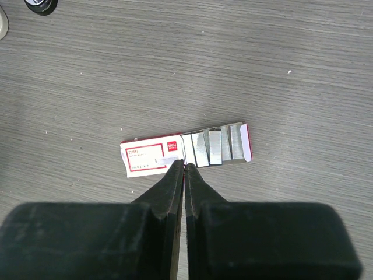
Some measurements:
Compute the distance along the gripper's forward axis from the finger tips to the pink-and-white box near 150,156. The pink-and-white box near 150,156: 6.0cm.
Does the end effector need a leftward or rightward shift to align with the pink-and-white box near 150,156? Looks like left.
